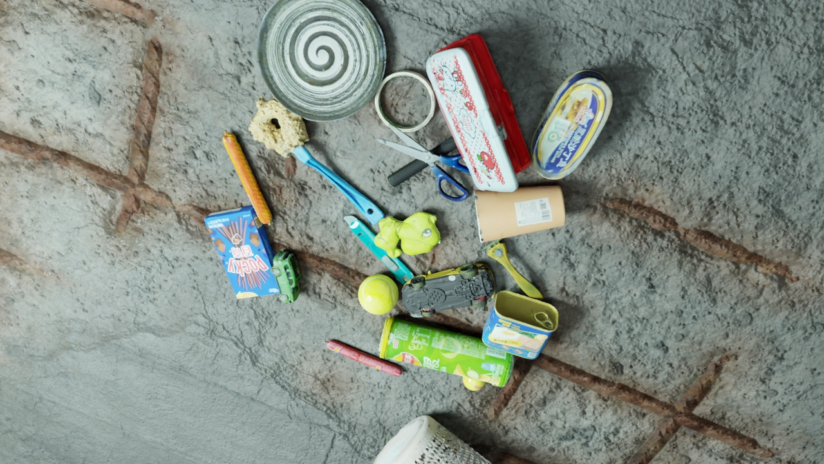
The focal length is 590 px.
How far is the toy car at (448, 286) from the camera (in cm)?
94.5
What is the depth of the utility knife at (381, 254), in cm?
95.1
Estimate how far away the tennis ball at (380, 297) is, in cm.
95.7
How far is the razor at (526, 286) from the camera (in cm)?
92.2
